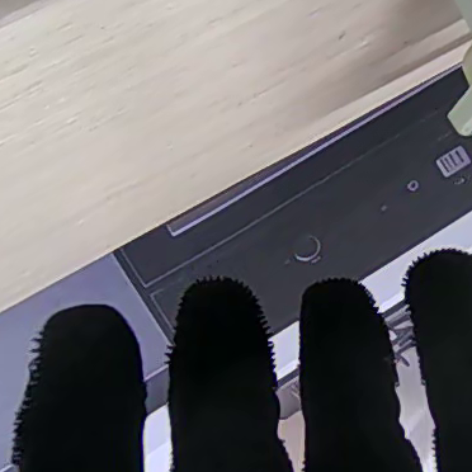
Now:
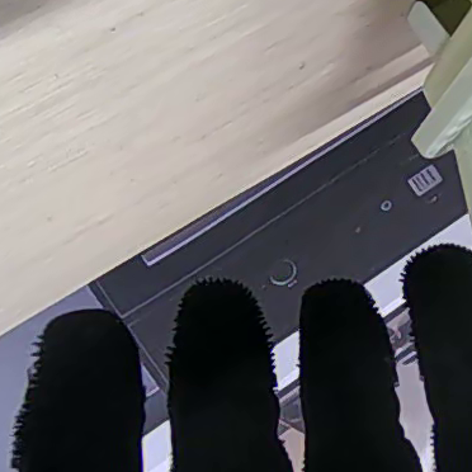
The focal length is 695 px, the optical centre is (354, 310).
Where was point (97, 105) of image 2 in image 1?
[138, 63]
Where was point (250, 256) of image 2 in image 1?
[274, 232]
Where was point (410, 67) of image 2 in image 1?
[451, 41]
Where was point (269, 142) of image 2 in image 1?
[303, 114]
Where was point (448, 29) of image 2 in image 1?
out of view
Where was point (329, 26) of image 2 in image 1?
out of view
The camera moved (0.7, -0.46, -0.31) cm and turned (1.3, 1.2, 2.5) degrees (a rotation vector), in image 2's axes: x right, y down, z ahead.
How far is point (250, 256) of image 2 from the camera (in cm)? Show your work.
In image 1: (274, 232)
Lens distortion: small
Corrected for the turn = (274, 232) rotated by (-1.3, -1.2, -2.5) degrees = (256, 252)
Parallax in x = 256 - 250 = 6 px, too small to triangulate
Depth ~ 51.8 cm
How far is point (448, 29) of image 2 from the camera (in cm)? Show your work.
In image 1: out of view, so can't triangulate
Depth ~ 35.0 cm
